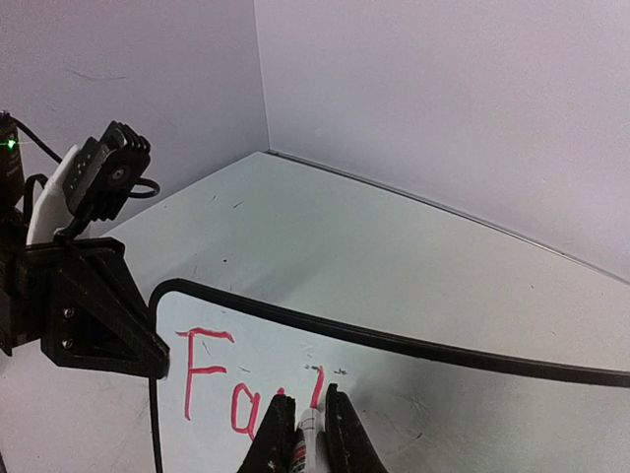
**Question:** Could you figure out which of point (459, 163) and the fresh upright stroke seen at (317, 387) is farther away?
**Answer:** Point (459, 163).

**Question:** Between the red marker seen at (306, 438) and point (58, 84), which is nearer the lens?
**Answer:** The red marker seen at (306, 438).

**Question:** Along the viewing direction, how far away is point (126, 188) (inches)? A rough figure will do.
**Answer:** 6 inches.

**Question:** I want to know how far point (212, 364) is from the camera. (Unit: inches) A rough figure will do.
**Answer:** 6 inches.

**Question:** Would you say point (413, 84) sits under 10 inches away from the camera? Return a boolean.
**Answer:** False

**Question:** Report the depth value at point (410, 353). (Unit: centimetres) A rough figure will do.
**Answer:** 12 centimetres.

